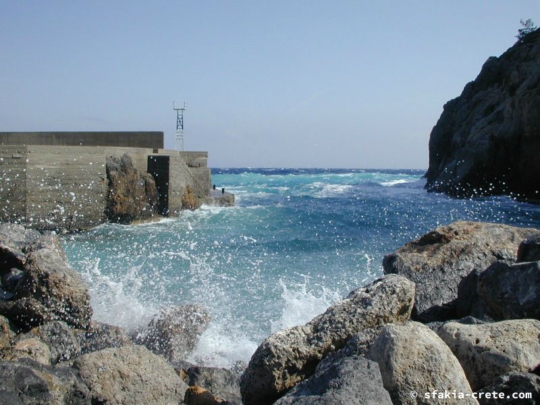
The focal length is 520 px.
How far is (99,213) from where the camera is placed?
37.1 feet

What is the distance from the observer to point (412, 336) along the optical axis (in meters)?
2.66

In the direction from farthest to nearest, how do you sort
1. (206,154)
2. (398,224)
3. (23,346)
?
1. (206,154)
2. (398,224)
3. (23,346)

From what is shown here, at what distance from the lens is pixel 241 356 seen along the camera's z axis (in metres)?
5.23

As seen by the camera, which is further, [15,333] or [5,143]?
[5,143]

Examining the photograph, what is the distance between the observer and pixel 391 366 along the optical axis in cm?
256

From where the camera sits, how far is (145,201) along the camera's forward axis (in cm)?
1267

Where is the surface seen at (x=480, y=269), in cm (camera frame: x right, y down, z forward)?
(188, 60, 469)

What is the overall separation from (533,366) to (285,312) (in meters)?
3.71

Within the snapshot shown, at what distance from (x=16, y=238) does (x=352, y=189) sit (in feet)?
86.6

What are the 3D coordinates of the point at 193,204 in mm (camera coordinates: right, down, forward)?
(-2199, 68, 15055)

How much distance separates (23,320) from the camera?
4656mm

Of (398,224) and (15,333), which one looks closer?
(15,333)

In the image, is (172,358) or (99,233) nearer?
(172,358)

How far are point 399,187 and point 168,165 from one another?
76.6 ft

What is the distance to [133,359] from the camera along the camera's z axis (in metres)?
3.41

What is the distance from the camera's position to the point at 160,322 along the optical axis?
18.0ft

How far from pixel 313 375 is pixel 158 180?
11014mm

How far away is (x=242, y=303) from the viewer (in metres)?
6.63

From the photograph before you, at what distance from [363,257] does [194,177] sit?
8970 millimetres

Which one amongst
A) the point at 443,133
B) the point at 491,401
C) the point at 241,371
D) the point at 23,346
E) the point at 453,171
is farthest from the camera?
the point at 443,133

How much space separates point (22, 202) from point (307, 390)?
28.4ft

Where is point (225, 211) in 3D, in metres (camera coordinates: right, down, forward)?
(-1.38, 0.28, 16.08)
